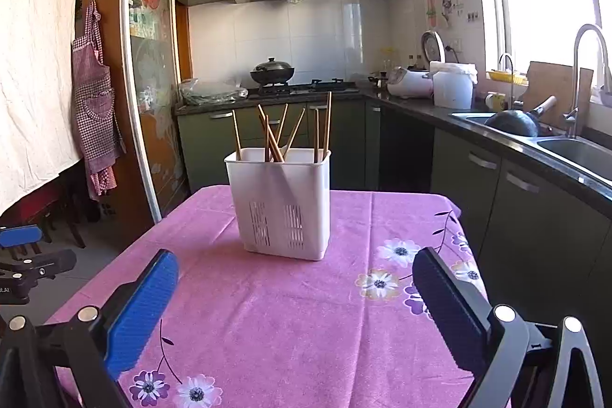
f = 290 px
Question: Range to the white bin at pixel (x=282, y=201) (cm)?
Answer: The camera is 39.3 cm from the white bin at pixel (x=282, y=201).

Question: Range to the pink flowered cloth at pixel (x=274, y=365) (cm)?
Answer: The camera is 25.5 cm from the pink flowered cloth at pixel (x=274, y=365).

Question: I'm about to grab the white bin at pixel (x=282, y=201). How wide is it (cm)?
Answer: Somewhere near 14.0 cm.

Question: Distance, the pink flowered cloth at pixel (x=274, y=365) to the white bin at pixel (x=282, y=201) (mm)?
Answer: About 213 mm.

